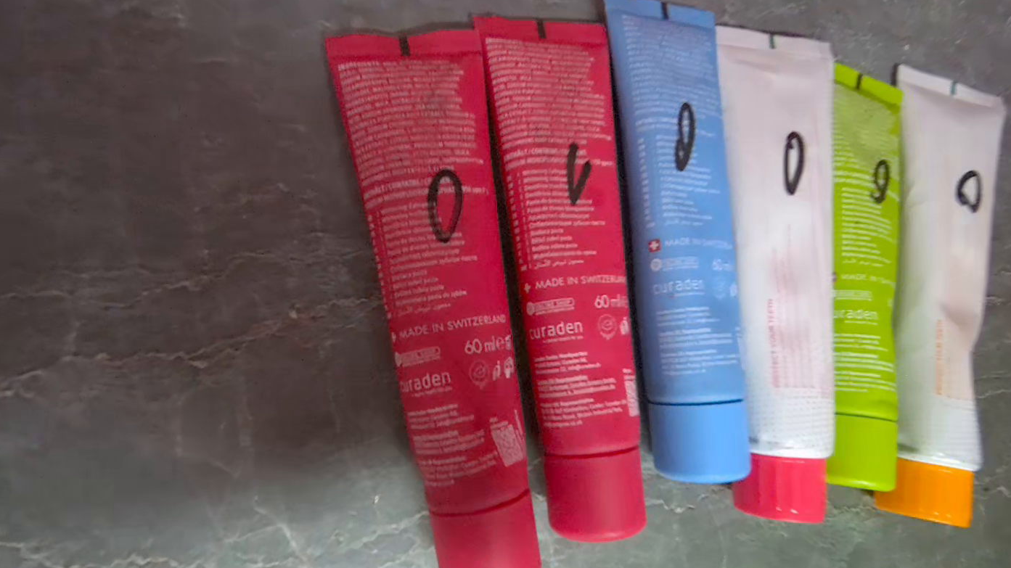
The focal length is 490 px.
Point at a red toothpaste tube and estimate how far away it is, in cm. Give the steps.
Pixel: (410, 85)
Opposite edges: (389, 324), (507, 299)
Apparent size = √((507 - 389)² + (324 - 299)²) = 121 px
Physical size ≈ 3.4 cm
Distance from the camera = focal length × physical size / apparent size = 490 × 3.4 / 121 = 13.8 cm
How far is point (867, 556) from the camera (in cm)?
19.9
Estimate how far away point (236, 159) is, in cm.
13.5
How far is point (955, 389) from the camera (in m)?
0.175
